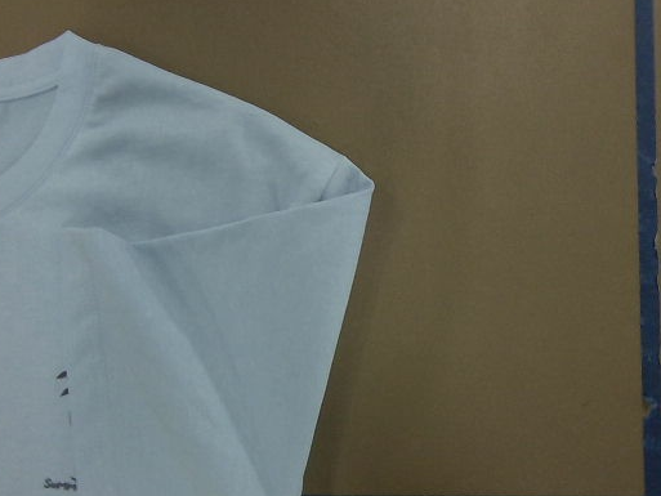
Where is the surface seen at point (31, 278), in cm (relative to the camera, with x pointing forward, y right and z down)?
(32.9, -16.2, 1.7)

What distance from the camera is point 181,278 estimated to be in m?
0.32

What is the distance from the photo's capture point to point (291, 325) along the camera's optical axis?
316 millimetres

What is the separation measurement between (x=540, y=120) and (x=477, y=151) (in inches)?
1.46

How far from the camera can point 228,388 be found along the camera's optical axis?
12.50 inches

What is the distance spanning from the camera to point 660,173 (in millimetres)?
305

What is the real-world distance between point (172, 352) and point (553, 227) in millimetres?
212

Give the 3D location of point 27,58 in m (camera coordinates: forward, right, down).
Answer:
(0.335, -0.168, -0.105)

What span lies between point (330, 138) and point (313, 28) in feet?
0.20

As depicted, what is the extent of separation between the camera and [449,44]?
316 millimetres

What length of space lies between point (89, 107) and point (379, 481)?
25.4 centimetres

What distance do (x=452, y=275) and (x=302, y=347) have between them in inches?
3.46

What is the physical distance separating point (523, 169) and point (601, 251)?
59mm

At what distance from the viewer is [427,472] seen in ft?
1.01

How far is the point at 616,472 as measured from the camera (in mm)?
301

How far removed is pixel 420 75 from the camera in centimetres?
31.7

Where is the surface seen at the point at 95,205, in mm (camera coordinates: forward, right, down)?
(329, -127, -23)

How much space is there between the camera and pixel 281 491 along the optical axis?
0.31 meters
